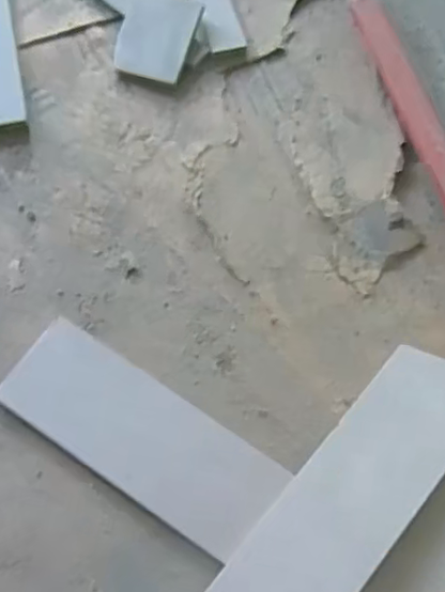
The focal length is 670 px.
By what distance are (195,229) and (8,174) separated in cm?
21.2

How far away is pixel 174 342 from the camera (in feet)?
2.13

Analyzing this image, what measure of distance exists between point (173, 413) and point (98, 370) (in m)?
0.09

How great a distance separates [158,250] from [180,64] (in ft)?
0.73

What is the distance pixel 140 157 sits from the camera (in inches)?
29.24

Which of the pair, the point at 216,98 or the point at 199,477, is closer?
the point at 199,477

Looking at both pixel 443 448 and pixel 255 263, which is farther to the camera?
pixel 255 263

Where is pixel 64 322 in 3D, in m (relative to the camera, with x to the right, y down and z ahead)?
(-0.155, 0.028, 0.661)

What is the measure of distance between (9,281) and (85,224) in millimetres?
97

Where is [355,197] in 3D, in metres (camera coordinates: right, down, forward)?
(0.136, -0.098, 0.708)

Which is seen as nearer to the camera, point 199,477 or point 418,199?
point 199,477

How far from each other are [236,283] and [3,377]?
9.57 inches

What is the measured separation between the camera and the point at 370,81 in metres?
0.77

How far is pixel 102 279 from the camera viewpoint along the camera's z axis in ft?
2.24

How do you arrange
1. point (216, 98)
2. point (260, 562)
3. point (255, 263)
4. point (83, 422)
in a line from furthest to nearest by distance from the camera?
point (216, 98) > point (255, 263) > point (83, 422) > point (260, 562)

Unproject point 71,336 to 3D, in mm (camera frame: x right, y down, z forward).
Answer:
(-148, 41, 652)

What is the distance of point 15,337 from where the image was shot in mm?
652

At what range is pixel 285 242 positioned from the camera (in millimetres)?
692

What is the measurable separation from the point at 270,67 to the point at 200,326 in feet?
1.04

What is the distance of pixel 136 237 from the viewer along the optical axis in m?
0.70

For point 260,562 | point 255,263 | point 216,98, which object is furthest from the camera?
point 216,98

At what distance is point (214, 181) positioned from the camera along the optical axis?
2.385ft

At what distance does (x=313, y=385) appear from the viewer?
0.63 meters
